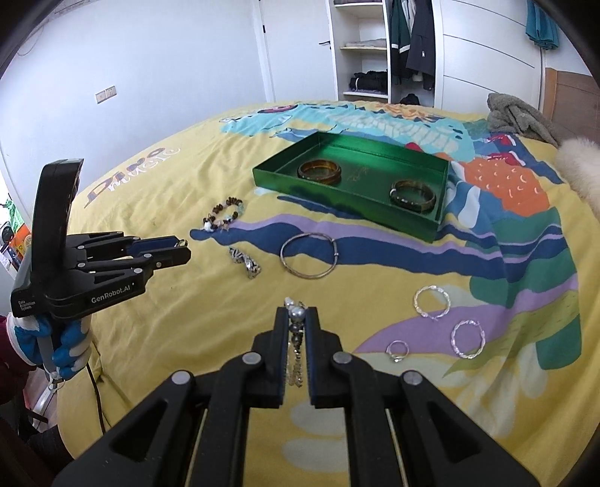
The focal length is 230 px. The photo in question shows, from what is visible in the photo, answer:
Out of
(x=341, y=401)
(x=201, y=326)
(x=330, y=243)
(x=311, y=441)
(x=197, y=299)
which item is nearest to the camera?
(x=341, y=401)

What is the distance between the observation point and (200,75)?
150.1 centimetres

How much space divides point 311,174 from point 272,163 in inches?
3.06

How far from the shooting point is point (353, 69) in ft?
4.527

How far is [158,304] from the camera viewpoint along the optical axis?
0.240 metres

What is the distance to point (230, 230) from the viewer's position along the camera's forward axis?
313mm

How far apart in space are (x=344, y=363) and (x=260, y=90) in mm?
2860

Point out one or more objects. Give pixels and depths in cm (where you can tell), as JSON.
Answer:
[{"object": "silver pearl necklace", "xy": [296, 337]}, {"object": "yellow bed cover", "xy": [188, 330], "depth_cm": 21.2}, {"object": "shiny green tray", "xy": [439, 224]}]

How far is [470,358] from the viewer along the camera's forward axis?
14.5 cm

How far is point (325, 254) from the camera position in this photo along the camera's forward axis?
0.267 m

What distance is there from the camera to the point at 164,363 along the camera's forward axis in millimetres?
187

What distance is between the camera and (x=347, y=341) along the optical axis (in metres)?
0.186

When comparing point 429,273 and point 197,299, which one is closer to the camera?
point 429,273

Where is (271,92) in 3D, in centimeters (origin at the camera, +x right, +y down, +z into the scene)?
(-29.6, -185.1, 219.4)

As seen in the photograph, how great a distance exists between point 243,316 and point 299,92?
2556mm

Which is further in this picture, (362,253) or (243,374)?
(362,253)

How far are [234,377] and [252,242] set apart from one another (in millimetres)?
231

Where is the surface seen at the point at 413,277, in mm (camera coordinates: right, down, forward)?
(125, 27, 222)
